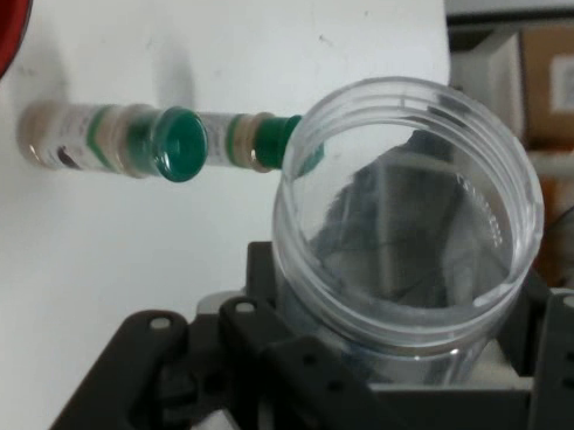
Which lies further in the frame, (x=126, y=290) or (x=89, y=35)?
(x=126, y=290)

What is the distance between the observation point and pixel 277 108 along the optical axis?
22.65 inches

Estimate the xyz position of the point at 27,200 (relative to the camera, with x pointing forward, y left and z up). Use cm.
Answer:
(39.0, 14.4, 0.8)

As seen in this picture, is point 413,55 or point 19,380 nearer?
point 19,380

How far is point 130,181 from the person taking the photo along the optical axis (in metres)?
0.451

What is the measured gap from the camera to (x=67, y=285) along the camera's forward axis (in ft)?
1.376

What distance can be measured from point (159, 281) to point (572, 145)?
3.662 feet

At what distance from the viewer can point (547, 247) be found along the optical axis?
4.323ft

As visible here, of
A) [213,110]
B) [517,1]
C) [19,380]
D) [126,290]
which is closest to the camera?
[19,380]

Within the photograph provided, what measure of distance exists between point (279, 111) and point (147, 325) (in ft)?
1.485

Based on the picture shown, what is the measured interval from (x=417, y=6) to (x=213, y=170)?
0.372 meters

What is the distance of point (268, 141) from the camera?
0.421 m

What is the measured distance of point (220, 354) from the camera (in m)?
0.141

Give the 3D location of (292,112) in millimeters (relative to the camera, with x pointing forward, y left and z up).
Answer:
(595, -5, 87)

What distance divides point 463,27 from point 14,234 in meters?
0.766

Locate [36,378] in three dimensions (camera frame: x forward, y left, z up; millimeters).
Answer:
(411, 144, -94)

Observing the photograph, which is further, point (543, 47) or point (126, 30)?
point (543, 47)

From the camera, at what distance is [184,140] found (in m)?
0.339

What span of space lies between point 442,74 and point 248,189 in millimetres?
385

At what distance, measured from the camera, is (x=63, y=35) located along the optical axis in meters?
0.397

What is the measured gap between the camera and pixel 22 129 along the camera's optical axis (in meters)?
0.378

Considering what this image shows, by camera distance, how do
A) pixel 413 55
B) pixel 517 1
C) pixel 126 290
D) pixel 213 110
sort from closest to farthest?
pixel 126 290 → pixel 213 110 → pixel 413 55 → pixel 517 1

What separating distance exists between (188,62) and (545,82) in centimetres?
103.0
